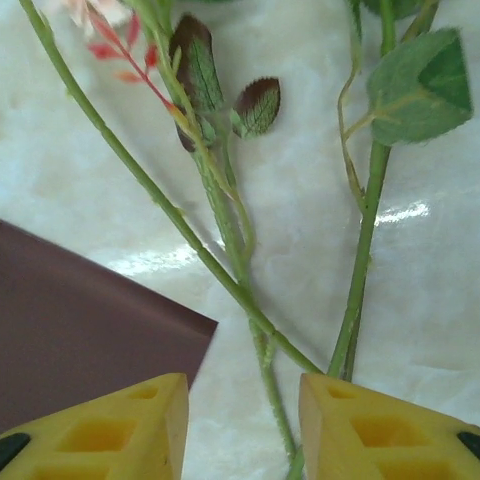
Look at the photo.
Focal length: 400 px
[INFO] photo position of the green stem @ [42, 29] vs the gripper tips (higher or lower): higher
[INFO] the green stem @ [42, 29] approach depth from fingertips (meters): 0.139
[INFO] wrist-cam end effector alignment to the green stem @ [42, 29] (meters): 0.093 left; 0.084 up
